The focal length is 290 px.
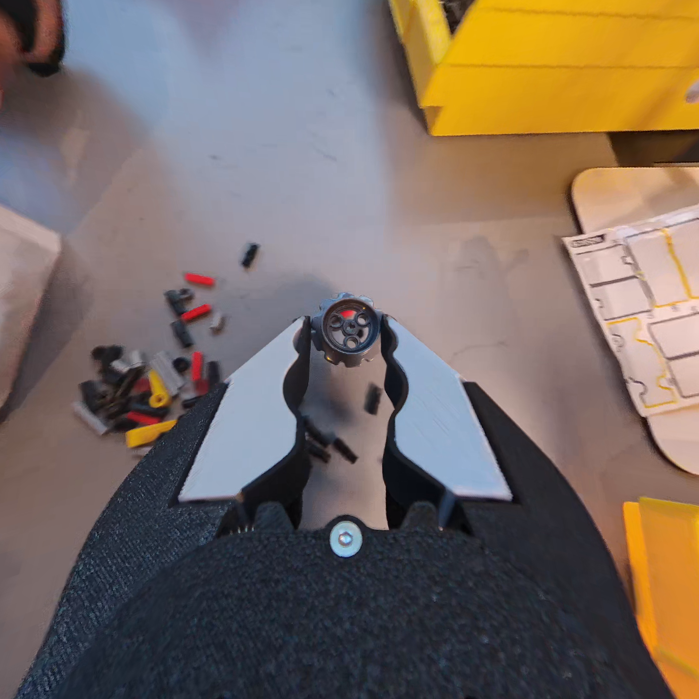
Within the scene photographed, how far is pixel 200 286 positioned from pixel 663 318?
30.1 centimetres

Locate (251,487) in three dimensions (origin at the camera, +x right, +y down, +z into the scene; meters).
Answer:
(-0.021, 0.030, 0.064)

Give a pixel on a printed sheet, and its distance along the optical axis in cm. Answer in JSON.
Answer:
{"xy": [650, 306], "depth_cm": 19.8}

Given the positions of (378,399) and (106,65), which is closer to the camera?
(378,399)

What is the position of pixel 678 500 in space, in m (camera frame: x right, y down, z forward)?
(0.198, 0.091, 0.177)

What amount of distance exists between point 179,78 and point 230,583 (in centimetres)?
30.6

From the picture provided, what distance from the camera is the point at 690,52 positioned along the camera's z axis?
185mm

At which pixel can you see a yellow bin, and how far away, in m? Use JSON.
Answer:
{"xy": [548, 75], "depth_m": 0.187}

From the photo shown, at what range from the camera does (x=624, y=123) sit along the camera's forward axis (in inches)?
9.30

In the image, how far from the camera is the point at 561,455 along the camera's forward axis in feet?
0.58

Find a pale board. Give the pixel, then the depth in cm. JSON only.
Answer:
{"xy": [623, 193], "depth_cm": 22.7}

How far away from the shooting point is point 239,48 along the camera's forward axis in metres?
0.23

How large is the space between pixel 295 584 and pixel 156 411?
14.2 cm

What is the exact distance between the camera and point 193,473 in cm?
6.6

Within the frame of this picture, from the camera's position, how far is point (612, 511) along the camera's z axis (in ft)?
0.56

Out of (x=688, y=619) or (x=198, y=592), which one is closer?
(x=198, y=592)

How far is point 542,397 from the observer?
0.18 meters

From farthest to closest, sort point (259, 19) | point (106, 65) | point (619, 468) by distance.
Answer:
point (259, 19) > point (106, 65) > point (619, 468)

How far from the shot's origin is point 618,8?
15.4 centimetres

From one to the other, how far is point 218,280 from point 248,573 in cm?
16.7
